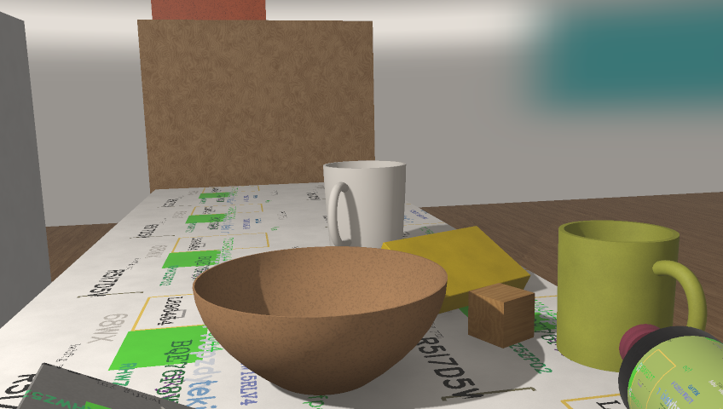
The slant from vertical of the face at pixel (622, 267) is 1°.
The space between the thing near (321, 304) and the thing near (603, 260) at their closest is 0.086 m.
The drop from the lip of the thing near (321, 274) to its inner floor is 0.062 m.
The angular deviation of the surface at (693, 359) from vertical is 70°.
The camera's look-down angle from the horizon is 9°.
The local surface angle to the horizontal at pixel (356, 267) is 71°.
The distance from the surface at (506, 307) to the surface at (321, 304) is 0.141 m.
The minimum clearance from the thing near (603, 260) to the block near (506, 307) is 0.018 m.
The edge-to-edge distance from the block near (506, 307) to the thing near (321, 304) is 0.048 m.
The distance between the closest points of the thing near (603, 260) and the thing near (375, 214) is 0.256 m.
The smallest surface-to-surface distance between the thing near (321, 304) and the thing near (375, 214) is 0.165 m.
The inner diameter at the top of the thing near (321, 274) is 0.165 m.
